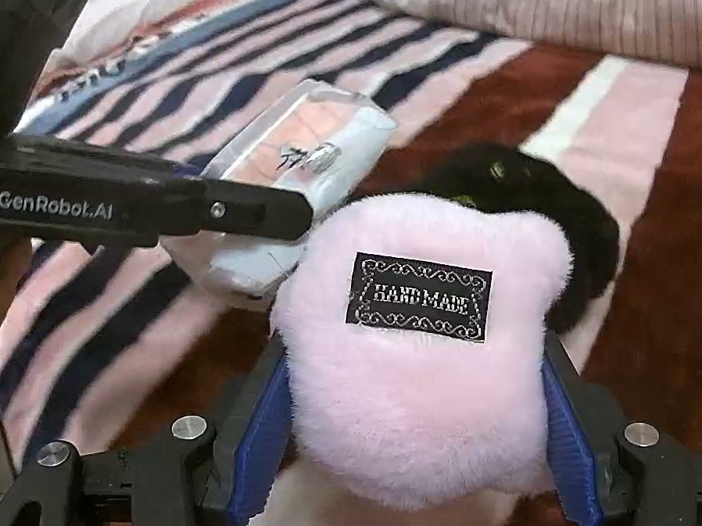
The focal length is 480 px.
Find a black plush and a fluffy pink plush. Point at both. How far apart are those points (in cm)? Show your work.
Black plush: pixel (490, 178), depth: about 18.7 cm
Fluffy pink plush: pixel (412, 418), depth: about 8.7 cm
Offset in the image plane: about 6.2 cm
Depth offset = 18.7 - 8.7 = 10.0 cm
Total distance = sqrt(offset in the image plane^2 + depth offset^2) = sqrt(6.2^2 + 10.0^2) = 11.8 cm
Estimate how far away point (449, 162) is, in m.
0.20
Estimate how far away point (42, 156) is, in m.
0.11
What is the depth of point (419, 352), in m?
0.09
